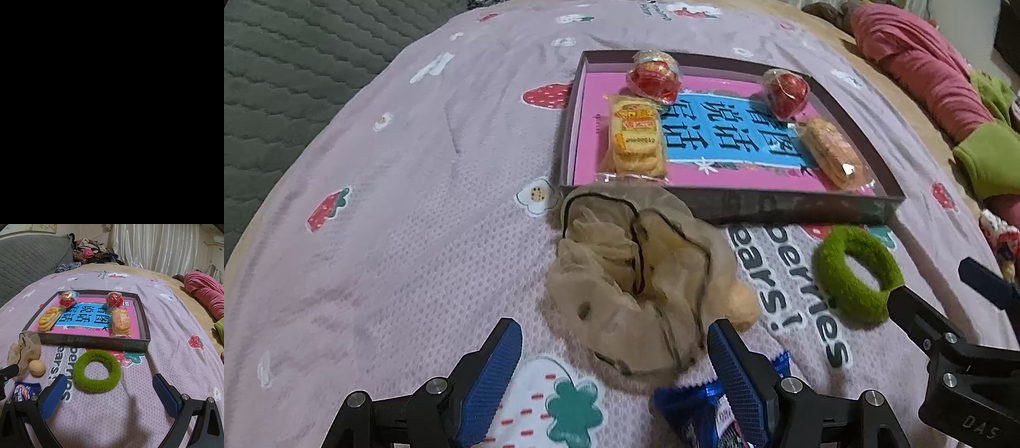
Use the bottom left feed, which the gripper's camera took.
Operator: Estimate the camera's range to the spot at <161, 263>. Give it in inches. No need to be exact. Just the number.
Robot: 75
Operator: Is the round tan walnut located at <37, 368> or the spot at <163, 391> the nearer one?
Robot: spot at <163, 391>
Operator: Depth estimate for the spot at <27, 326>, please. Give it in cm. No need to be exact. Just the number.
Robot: 22
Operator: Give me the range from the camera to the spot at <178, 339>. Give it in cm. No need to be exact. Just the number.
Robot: 24
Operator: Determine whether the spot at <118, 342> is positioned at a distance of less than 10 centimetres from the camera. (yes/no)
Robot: no
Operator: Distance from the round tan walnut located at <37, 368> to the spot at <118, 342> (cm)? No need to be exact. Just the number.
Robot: 16
